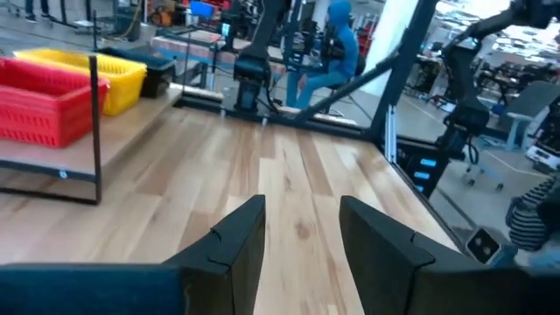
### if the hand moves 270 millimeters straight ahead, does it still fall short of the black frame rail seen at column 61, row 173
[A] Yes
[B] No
[B] No

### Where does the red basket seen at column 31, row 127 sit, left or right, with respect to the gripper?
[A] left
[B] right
[A] left

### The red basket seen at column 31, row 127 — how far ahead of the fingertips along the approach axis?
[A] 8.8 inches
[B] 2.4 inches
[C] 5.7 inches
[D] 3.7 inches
[A] 8.8 inches

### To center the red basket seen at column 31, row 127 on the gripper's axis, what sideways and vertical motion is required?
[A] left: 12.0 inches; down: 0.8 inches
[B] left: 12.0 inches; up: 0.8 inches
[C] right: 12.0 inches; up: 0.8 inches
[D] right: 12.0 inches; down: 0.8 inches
[A] left: 12.0 inches; down: 0.8 inches

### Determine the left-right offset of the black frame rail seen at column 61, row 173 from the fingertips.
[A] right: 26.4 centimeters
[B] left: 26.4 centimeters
[B] left: 26.4 centimeters

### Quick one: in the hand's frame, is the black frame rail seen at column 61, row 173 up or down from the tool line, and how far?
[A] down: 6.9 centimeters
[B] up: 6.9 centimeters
[A] down: 6.9 centimeters

